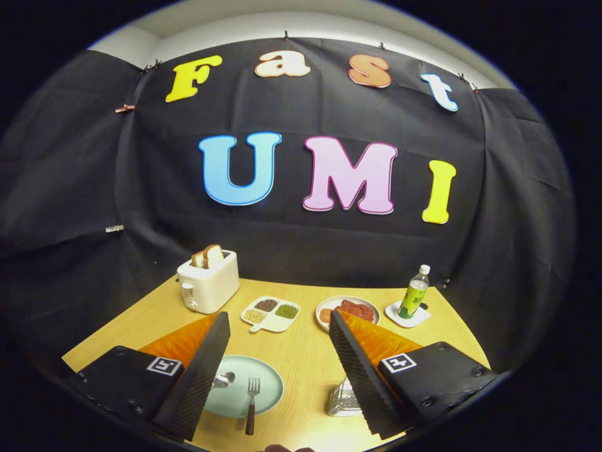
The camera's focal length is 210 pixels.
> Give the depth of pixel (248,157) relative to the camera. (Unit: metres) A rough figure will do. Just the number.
0.74
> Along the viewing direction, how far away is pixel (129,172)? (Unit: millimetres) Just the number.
728
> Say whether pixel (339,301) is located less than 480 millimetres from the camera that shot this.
No.
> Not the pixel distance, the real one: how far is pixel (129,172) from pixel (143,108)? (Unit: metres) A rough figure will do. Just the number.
0.42
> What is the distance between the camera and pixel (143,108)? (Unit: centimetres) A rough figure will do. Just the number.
66
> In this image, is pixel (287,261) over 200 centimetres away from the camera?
No.
